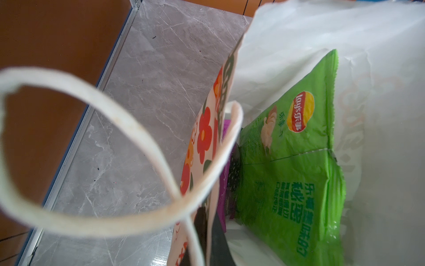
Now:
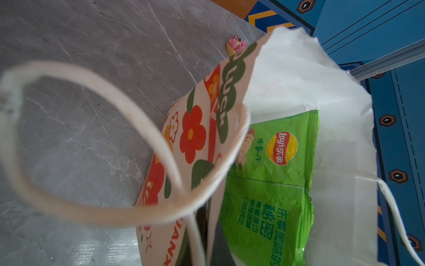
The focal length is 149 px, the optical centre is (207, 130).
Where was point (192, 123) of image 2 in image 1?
moved
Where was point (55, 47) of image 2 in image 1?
[177, 86]
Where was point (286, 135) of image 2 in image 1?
moved
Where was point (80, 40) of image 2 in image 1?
[192, 79]
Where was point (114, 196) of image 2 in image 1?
hidden
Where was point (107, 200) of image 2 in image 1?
hidden
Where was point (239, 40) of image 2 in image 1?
hidden
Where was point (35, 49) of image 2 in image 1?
[167, 89]
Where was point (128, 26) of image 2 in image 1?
[223, 63]
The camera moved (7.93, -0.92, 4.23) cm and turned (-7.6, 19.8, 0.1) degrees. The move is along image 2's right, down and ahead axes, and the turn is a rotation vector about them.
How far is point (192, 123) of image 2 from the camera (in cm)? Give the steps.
Match in image 1: it moved, so can't triangulate
Depth ≈ 14.3 cm
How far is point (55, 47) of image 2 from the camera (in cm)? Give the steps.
Match in image 1: (177, 86)
Lens distortion: small, but non-square pixels can throw off triangulation
Depth ≈ 26.7 cm
